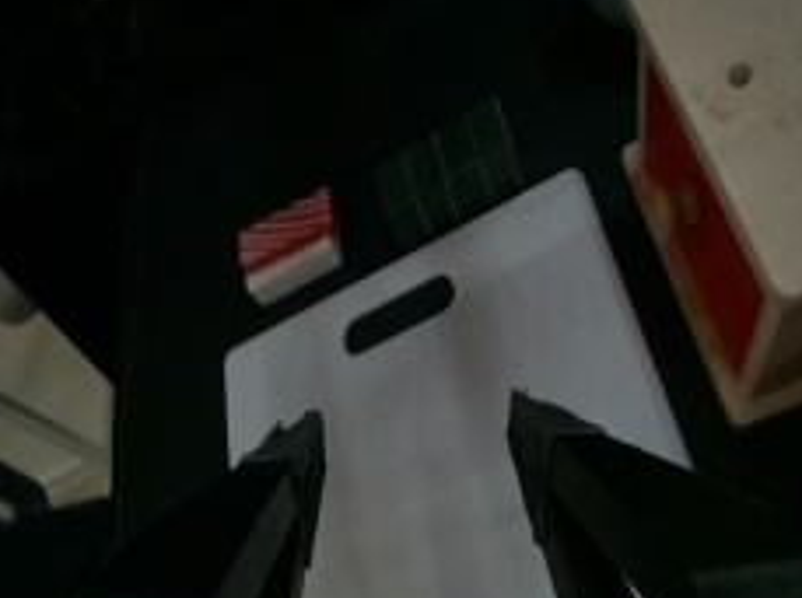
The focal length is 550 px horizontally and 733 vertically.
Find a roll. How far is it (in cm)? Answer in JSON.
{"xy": [450, 169], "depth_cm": 37.3}
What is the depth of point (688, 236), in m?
0.29
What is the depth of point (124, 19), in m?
0.70
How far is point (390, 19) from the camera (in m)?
0.51
